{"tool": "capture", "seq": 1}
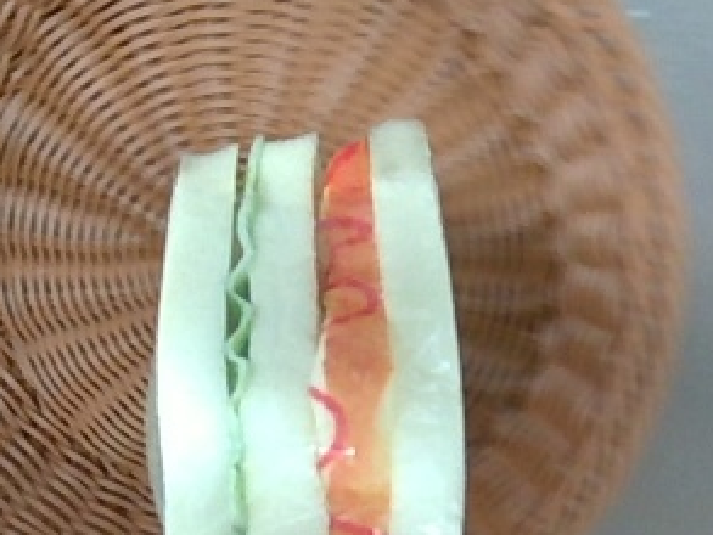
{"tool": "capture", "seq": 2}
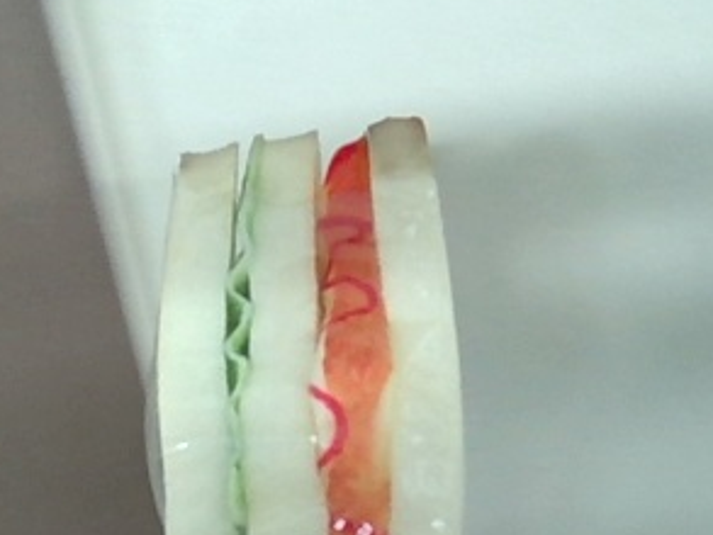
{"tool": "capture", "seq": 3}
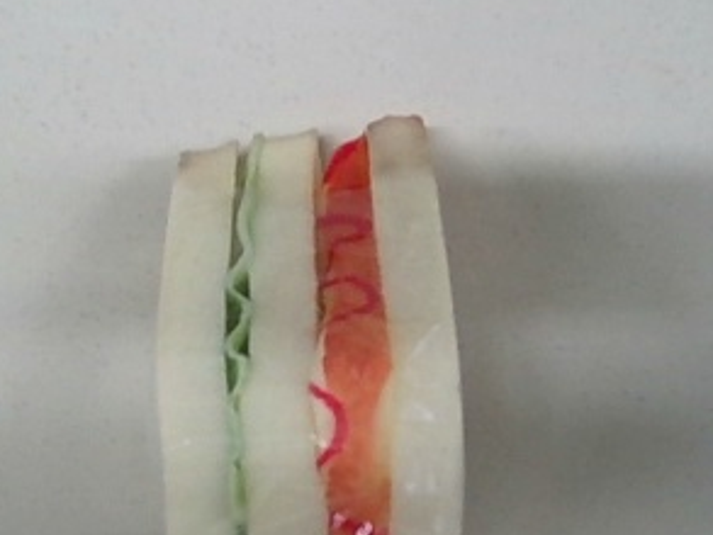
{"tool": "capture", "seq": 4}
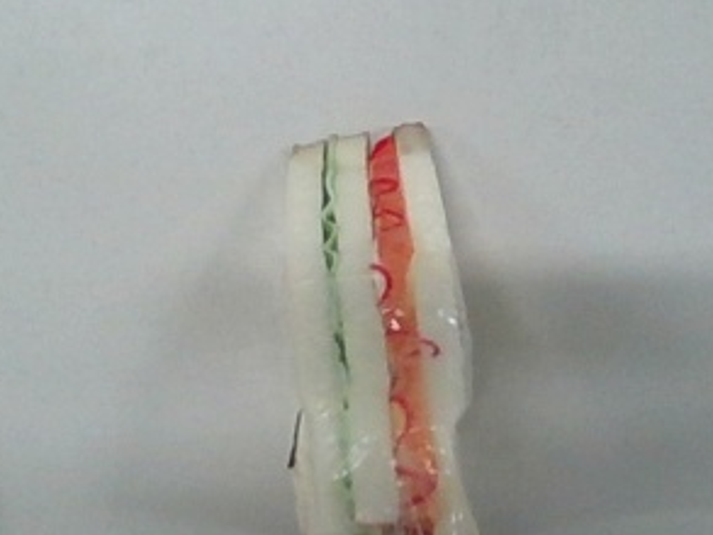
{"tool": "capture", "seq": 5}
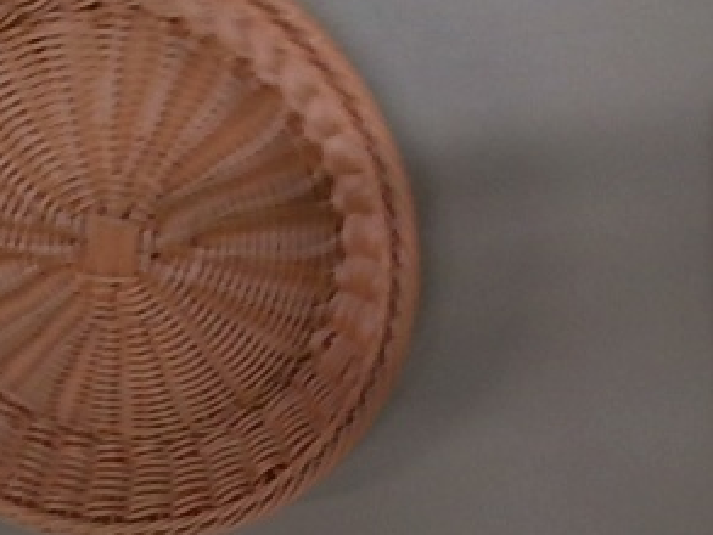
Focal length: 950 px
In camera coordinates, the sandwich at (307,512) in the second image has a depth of 130 mm.
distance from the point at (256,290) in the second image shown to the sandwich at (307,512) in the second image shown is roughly 39 mm
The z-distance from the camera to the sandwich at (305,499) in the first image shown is 130 mm.
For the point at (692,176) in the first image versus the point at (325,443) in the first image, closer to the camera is the point at (325,443) in the first image.
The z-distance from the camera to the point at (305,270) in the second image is 155 mm.
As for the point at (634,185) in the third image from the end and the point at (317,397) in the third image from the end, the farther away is the point at (634,185) in the third image from the end.
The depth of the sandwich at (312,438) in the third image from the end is 135 mm.
